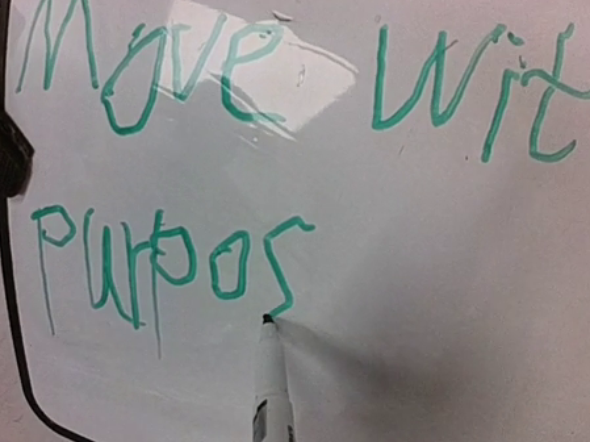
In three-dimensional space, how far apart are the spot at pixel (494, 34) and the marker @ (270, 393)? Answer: 103mm.
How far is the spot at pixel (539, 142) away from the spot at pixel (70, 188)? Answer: 139mm.
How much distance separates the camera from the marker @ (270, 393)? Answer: 103mm.
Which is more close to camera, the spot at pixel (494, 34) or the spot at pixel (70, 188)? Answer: The spot at pixel (494, 34).
